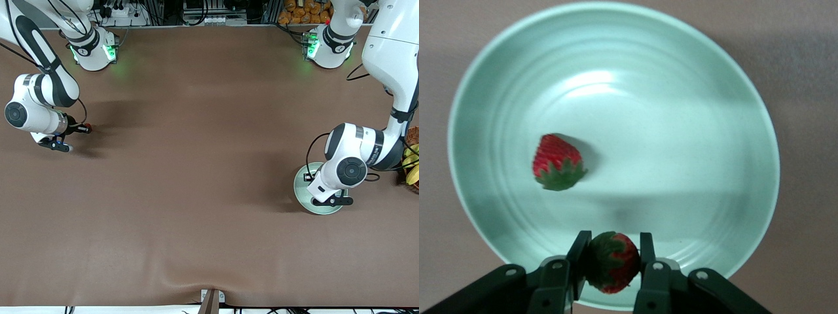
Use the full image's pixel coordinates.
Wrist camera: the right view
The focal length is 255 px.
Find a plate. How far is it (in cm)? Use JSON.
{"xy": [746, 117], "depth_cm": 13.2}
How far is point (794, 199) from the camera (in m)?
0.166
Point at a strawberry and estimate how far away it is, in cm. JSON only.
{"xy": [613, 264], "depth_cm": 12.7}
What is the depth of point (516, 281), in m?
0.105
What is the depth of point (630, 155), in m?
0.166
